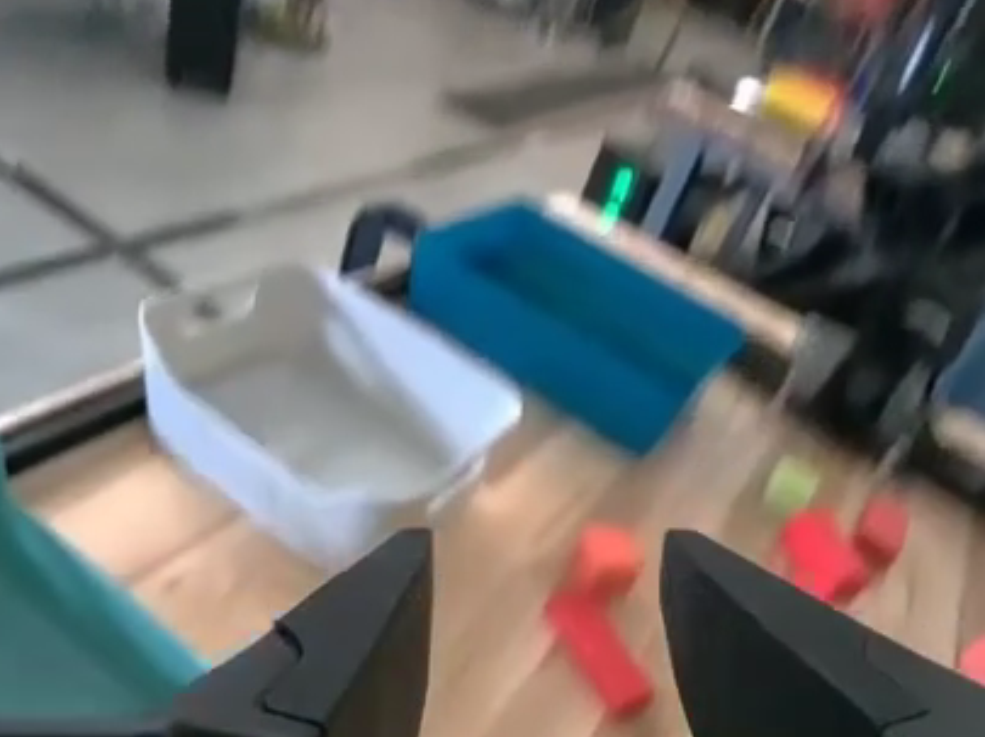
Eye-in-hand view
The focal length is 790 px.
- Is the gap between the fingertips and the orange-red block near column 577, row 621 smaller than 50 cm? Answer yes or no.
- Yes
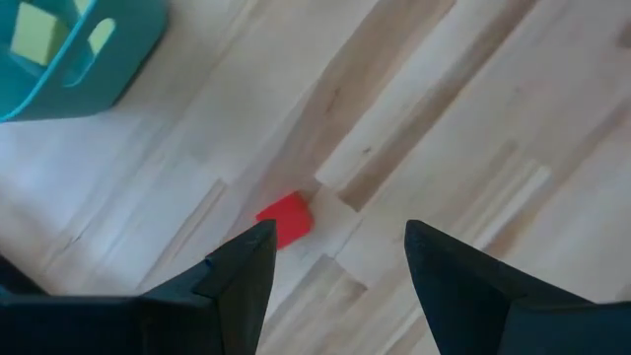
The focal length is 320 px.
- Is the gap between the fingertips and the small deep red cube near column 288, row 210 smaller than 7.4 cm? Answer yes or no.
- No
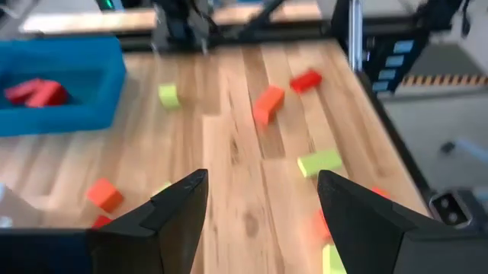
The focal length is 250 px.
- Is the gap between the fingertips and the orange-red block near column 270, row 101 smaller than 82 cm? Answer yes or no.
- Yes
